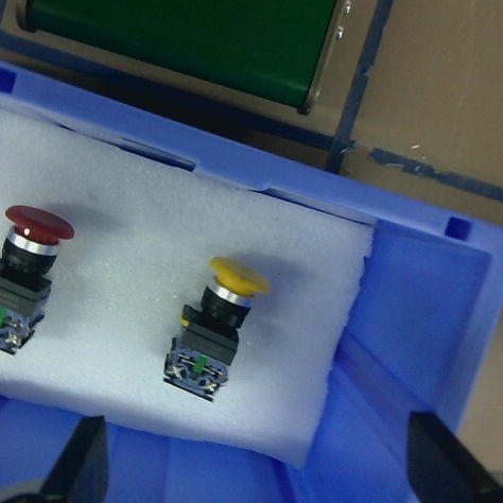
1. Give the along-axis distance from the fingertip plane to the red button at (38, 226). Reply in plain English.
0.118m ahead.
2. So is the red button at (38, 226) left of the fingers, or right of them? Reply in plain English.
I'm going with left.
